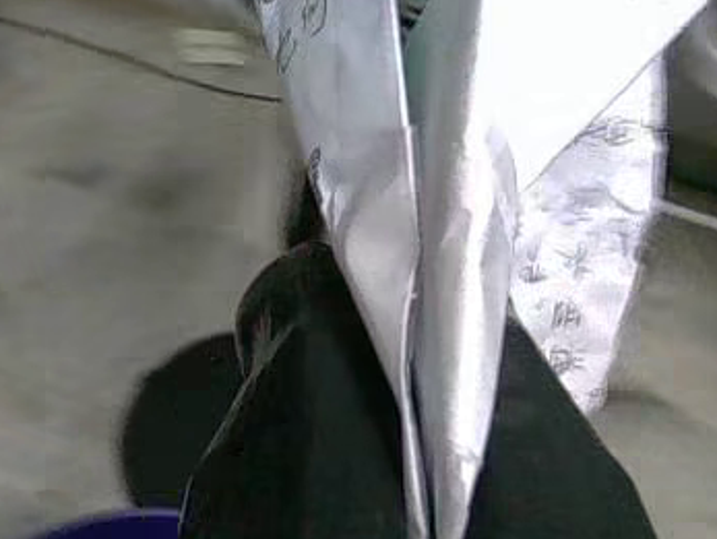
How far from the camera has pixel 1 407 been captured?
0.86 metres

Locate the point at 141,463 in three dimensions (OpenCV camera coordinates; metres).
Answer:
(-0.227, 0.202, 0.850)

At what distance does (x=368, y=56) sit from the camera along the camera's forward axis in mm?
71

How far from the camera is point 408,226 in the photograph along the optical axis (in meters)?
0.06

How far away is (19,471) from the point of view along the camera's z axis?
82.7 cm

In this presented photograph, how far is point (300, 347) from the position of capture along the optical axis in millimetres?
63

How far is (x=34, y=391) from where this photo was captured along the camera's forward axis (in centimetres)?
87.7

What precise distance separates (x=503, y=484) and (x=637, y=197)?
67mm

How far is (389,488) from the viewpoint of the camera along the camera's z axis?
5.7 centimetres

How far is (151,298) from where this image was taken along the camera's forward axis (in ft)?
3.21

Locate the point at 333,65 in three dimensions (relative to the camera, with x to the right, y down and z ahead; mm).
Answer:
(-2, -19, 74)

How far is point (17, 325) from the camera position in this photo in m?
0.92

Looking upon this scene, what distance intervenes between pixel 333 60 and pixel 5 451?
0.87 meters

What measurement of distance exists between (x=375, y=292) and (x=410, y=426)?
10mm

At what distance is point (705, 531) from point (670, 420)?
0.458 feet

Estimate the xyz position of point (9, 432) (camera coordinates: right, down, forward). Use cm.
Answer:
(-36.7, 17.1, 84.6)

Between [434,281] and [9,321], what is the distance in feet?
3.12
